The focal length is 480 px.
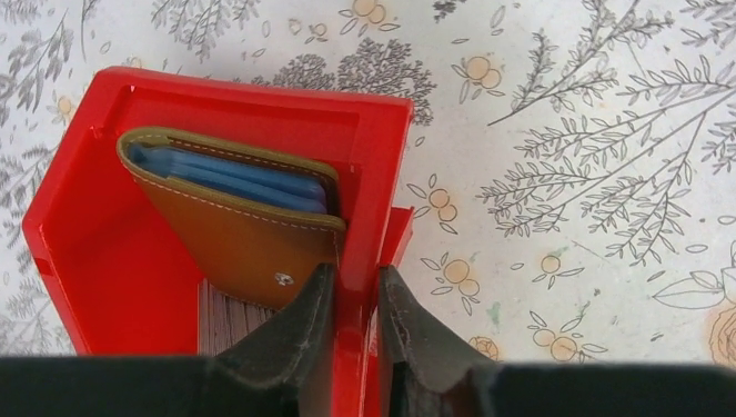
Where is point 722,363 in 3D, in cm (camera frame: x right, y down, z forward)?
(15.1, 6.6, 20.4)

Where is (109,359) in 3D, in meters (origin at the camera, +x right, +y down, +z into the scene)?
(-0.018, 0.011, 0.033)

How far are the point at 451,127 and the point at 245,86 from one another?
0.323ft

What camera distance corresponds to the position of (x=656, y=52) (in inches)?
7.46

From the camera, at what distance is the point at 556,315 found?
222mm

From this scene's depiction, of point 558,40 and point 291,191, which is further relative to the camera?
point 558,40

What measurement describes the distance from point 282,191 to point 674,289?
6.75 inches

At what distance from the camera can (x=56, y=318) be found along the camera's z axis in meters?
0.34

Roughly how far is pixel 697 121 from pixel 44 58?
348mm

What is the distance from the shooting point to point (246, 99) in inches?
6.21

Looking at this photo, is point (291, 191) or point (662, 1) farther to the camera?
point (662, 1)

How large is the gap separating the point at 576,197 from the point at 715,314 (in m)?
0.07

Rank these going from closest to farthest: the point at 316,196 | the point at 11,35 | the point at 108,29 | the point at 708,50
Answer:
the point at 316,196 → the point at 708,50 → the point at 108,29 → the point at 11,35

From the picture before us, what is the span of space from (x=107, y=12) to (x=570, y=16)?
242 mm

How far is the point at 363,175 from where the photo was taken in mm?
141

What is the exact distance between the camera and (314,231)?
14.3cm

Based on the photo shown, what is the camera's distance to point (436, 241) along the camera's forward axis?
0.768 feet

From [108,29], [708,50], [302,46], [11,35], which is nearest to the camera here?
[708,50]

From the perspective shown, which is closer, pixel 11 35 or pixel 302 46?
pixel 302 46

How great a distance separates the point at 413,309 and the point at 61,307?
0.14 meters

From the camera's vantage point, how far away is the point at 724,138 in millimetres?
188

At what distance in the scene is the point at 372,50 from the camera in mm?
225

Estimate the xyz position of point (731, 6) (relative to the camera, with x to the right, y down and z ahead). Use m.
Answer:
(0.134, -0.074, 0.179)
